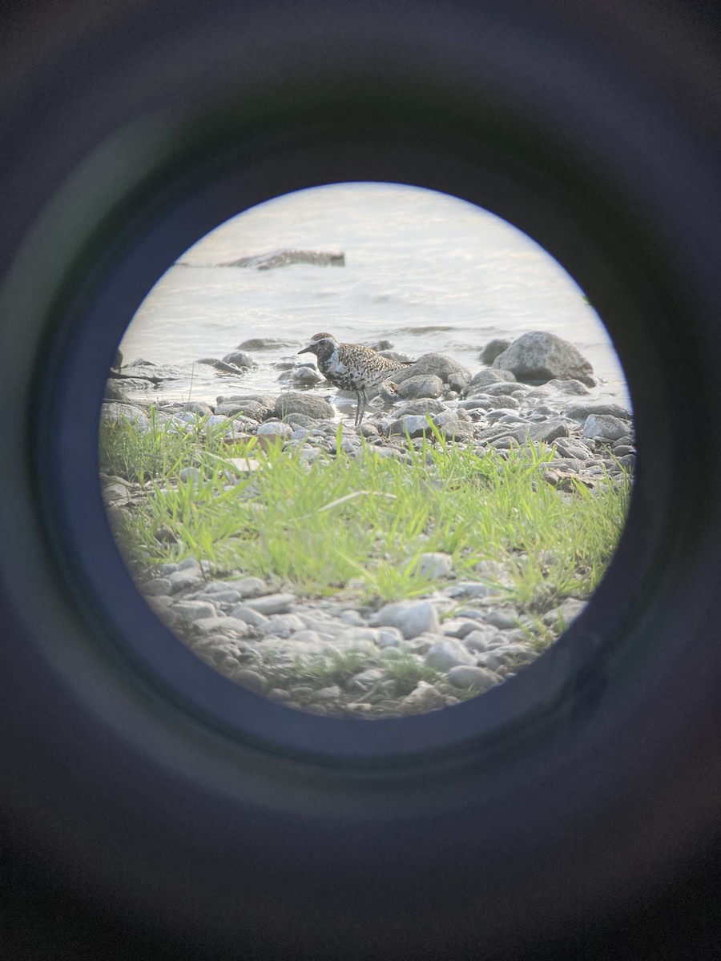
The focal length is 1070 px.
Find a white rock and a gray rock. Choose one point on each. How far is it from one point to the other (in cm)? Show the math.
White rock: at (408, 617), depth ≈ 208.2 cm
Gray rock: at (545, 359), depth ≈ 228.6 cm
Difference across the image ≈ 60.5 cm
Depth difference = 228.6 − 208.2 = 20.4 cm
Straight-line distance = √(difference across the image² + depth difference²) = √(60.5² + 20.4²) = 63.8 cm
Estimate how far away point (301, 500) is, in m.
2.125
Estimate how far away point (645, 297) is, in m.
1.718
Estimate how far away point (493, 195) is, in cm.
173.2
